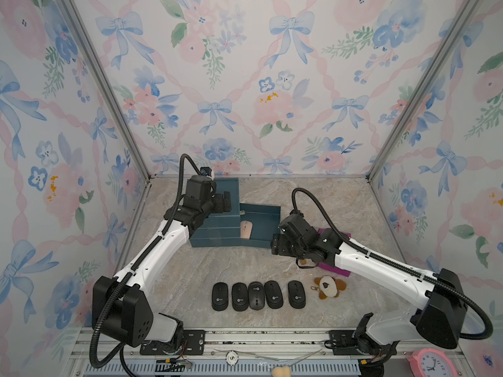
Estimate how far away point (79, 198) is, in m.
0.758
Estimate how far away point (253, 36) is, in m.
0.795
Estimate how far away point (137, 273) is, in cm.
44.7
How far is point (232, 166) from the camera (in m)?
1.232
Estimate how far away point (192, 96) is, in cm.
95.3
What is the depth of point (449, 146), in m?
0.793
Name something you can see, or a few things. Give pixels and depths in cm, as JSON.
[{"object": "pink alarm clock", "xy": [426, 362], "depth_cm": 70.7}, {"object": "aluminium base rail", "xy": [174, 353], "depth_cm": 72.6}, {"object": "brown plush dog toy", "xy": [328, 286], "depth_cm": 84.7}]
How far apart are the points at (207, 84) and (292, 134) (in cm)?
42.9
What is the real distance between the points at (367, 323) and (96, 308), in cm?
67.6
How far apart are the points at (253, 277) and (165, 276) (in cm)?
34.1
